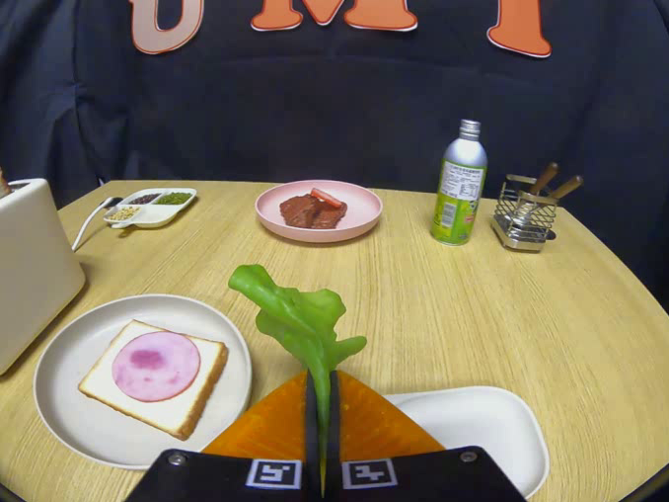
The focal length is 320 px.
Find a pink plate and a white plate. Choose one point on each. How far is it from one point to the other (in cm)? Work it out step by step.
Pink plate: at (343, 232), depth ≈ 45.7 cm
White plate: at (111, 438), depth ≈ 15.8 cm
Gap in the image plane ≈ 26.4 cm
Depth gap = 45.7 - 15.8 = 29.9 cm
Distance = sqrt(gap in the image plane^2 + depth gap^2) = sqrt(26.4^2 + 29.9^2) = 39.9 cm
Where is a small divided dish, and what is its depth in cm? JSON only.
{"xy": [146, 215], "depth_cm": 51.1}
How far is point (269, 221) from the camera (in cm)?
47.4
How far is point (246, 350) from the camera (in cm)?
23.3
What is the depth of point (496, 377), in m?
0.24
